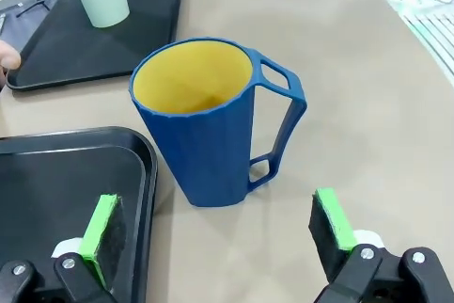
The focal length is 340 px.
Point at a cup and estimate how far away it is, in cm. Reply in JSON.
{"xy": [192, 88], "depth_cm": 25.2}
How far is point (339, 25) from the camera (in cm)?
42.8
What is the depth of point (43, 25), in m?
0.550
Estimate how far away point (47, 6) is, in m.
2.742
